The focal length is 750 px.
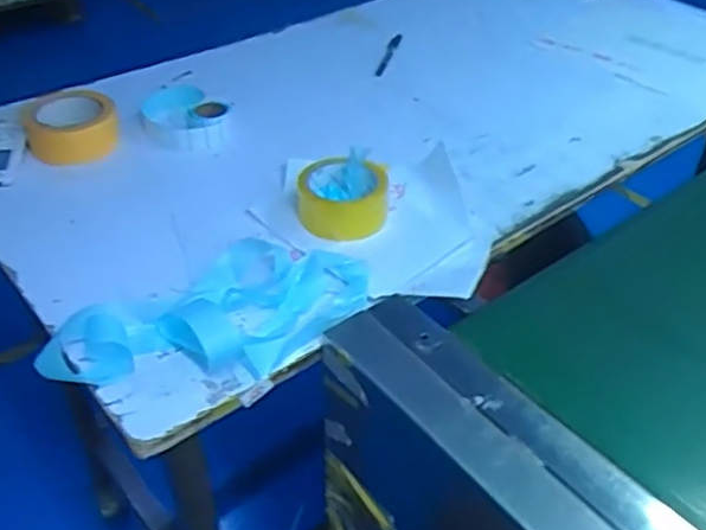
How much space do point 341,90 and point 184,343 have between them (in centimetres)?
59.8

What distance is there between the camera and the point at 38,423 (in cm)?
162.9

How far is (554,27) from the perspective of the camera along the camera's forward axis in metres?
1.264

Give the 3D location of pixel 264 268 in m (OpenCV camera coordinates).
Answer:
(-0.093, 0.004, 0.793)

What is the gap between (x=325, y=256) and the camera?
75.8 centimetres

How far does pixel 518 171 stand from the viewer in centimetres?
93.1

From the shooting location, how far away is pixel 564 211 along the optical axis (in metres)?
0.869

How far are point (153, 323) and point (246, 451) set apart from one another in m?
1.014

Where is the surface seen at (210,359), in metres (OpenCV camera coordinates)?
(-0.123, 0.082, 0.656)

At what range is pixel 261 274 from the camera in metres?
0.790

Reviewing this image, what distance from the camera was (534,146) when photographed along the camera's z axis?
956 mm

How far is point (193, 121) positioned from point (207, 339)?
1.357 feet

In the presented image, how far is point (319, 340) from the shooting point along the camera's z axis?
68.8 centimetres

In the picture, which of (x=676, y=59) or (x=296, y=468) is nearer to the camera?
(x=676, y=59)

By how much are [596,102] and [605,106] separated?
1.4 cm

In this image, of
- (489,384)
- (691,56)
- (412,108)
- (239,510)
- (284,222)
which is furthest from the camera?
(239,510)

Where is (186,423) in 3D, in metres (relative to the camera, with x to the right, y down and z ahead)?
(-0.137, 0.131, 0.625)

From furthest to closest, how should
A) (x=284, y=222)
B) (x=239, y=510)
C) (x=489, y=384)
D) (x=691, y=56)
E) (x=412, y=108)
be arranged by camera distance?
(x=239, y=510) → (x=691, y=56) → (x=412, y=108) → (x=284, y=222) → (x=489, y=384)

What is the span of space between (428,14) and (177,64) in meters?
0.423

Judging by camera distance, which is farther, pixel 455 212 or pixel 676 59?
pixel 676 59

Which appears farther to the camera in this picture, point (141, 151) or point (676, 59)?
point (676, 59)

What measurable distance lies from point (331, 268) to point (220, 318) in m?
0.138

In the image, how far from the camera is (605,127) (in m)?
0.996
